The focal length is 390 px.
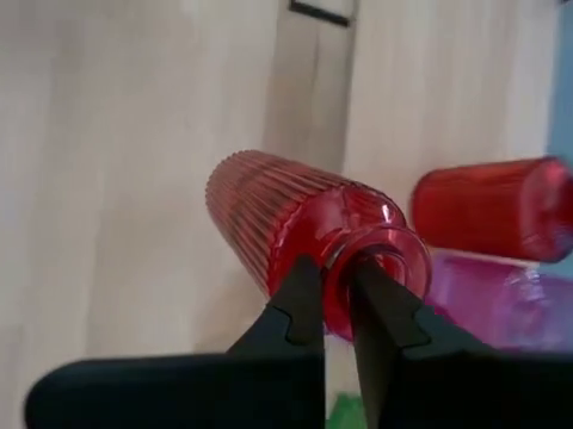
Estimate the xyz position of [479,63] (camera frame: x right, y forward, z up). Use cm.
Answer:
(15.0, 29.9, 11.7)

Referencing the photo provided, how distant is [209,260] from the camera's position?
14.61 inches

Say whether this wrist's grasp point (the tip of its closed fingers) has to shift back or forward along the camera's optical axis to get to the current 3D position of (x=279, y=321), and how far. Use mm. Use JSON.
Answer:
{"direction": "back", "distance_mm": 40}

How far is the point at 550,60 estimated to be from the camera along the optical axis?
0.326 metres

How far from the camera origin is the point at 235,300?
0.381m

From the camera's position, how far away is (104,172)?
33.7 centimetres

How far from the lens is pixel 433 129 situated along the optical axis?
0.284m

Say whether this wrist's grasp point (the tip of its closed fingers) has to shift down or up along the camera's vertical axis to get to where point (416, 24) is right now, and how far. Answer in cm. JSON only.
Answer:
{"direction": "up", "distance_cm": 15.6}

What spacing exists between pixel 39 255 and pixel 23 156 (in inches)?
3.23

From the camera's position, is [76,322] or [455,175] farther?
[76,322]

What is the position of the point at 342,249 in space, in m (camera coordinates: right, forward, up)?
(0.014, 0.100, -0.009)

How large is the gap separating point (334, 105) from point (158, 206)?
0.694ft

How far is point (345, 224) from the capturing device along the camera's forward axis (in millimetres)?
114

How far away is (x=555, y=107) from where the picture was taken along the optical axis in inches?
69.35

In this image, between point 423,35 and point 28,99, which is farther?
point 28,99

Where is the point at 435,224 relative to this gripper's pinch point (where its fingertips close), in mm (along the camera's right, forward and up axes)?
(89, 153, 12)

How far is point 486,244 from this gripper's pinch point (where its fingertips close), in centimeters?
16.2

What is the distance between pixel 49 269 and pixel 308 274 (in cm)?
30.9

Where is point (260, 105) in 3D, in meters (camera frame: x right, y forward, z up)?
(-0.025, 0.388, 0.109)

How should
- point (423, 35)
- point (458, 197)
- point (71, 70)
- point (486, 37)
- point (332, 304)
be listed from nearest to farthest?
point (332, 304), point (458, 197), point (423, 35), point (486, 37), point (71, 70)

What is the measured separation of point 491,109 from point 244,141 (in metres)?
0.218

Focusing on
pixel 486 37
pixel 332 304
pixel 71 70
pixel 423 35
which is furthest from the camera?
pixel 71 70

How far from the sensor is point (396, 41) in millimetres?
271

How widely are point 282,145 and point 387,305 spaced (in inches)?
13.12

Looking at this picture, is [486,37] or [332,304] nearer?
[332,304]

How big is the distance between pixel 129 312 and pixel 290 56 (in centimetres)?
29.4

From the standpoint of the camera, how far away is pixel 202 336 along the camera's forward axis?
0.369 metres
